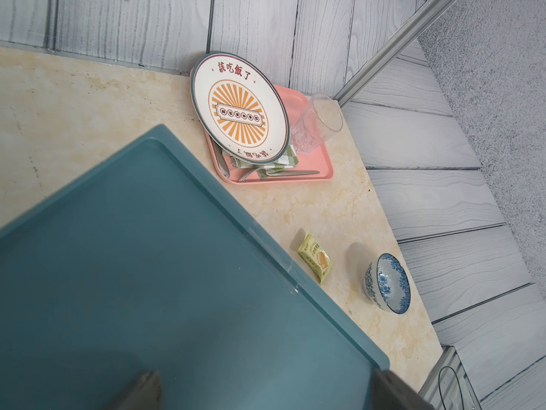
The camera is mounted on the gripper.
distance, fingertips to the blue case at pixel (x=136, y=276) - 3 in
